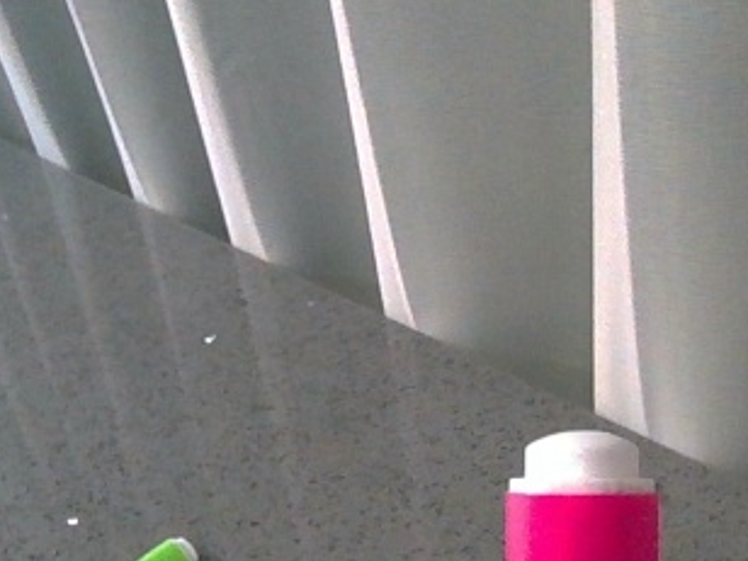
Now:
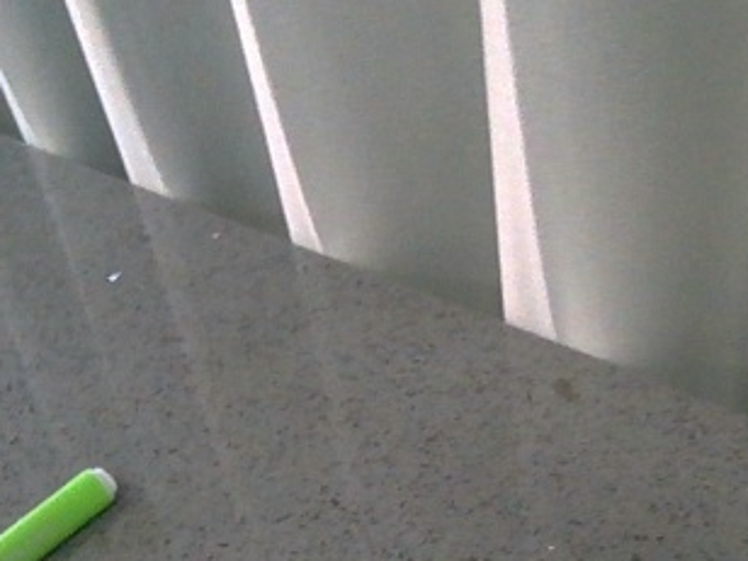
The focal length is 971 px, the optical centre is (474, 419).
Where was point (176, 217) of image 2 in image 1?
[272, 282]
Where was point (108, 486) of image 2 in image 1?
[189, 557]
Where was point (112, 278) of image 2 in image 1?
[208, 340]
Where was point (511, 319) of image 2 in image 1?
[602, 410]
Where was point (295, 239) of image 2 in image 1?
[388, 313]
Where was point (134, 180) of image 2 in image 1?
[235, 244]
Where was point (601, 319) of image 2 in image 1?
[695, 418]
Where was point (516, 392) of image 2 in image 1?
hidden
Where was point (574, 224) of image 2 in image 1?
[674, 322]
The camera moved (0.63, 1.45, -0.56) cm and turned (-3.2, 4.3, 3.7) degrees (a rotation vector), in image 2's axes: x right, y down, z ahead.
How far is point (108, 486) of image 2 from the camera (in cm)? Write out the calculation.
Match in image 1: (189, 557)
Lens distortion: small
Corrected for the turn = (189, 557) rotated by (3.2, -4.3, -3.7) degrees = (118, 526)
Disparity in y = 526 - 486 = 40 px
Pixels from centre = 526 - 419 = 107 px
Depth = (focal length × move down - pixels from centre × move ahead) / disparity = (971 × 1.45 - 107 × (-0.56)) / 40 = (1407.95 - (-59.92)) / 40 = 1467.87 / 40 = 36.7 cm
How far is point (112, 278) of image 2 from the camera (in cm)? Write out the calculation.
Match in image 1: (208, 340)
Lens distortion: small
Corrected for the turn = (208, 340) rotated by (3.2, -4.3, -3.7) degrees = (120, 303)
Disparity in y = 303 - 278 = 25 px
Pixels from centre = 303 - 419 = -116 px
Depth = (focal length × move down - pixels from centre × move ahead) / disparity = (971 × 1.45 - (-116) × (-0.56)) / 25 = (1407.95 - 64.96) / 25 = 1342.99 / 25 = 53.7 cm
